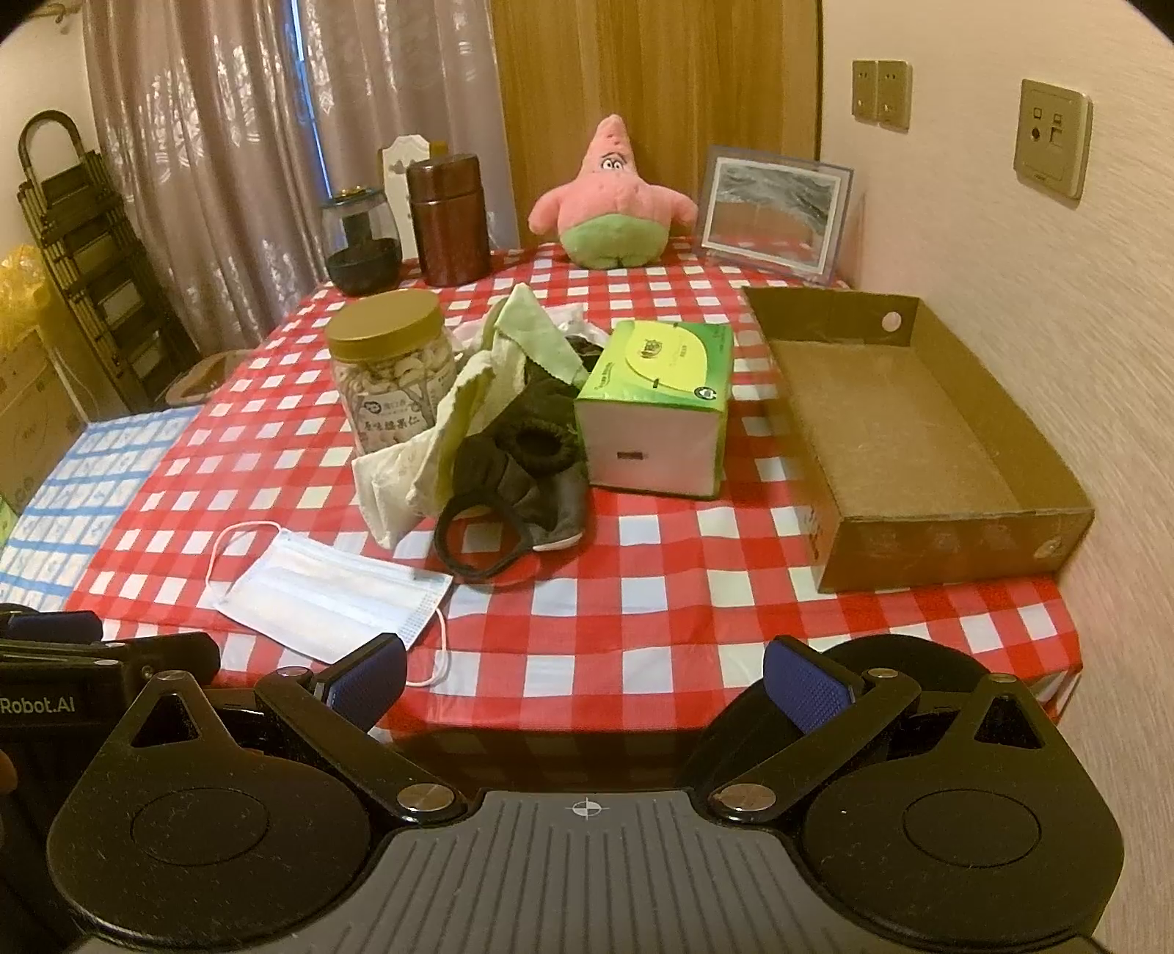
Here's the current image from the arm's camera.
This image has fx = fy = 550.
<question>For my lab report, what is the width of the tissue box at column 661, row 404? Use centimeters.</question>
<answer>9.6 cm</answer>
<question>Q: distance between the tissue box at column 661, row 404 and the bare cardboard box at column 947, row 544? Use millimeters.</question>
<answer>199 mm</answer>
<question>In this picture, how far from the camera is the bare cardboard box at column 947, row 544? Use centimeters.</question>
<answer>27.7 cm</answer>
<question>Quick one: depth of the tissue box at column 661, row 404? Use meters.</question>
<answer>0.335 m</answer>
